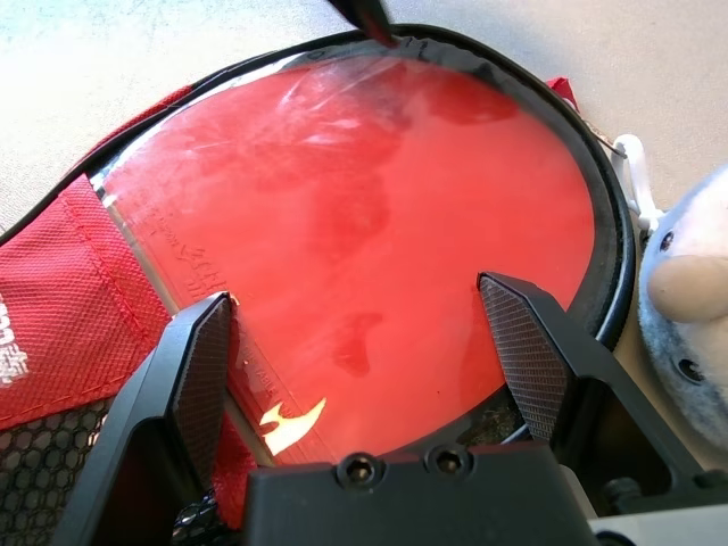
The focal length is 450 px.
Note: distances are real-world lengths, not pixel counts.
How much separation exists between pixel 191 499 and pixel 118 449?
0.027m

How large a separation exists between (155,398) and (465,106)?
146 mm

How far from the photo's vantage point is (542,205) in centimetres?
15.0

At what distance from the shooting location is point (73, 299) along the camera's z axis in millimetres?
137

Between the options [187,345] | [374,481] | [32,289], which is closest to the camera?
[374,481]

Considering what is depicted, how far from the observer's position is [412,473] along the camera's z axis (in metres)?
0.062

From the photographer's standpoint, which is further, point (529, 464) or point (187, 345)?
point (187, 345)

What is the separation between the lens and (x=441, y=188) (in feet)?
0.502

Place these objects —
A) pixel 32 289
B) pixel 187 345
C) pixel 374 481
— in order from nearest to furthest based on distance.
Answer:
pixel 374 481 < pixel 187 345 < pixel 32 289

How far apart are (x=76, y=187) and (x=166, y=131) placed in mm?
36

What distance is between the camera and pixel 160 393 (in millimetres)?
82

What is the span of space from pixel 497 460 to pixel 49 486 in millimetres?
124

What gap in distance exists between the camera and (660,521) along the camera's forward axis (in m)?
0.057

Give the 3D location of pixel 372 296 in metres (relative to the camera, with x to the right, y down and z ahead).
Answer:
(0.004, 0.007, 0.136)

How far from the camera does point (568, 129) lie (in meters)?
0.164

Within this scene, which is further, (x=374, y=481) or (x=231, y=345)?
(x=231, y=345)

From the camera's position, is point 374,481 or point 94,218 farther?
point 94,218

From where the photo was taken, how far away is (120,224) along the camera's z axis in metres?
0.145

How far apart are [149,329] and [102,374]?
0.72 inches

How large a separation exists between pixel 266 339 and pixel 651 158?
16.6cm

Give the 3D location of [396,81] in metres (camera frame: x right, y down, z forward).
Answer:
(0.015, -0.075, 0.175)

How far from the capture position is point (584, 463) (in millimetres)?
90

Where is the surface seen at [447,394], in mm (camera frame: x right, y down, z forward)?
(25, 34, 125)
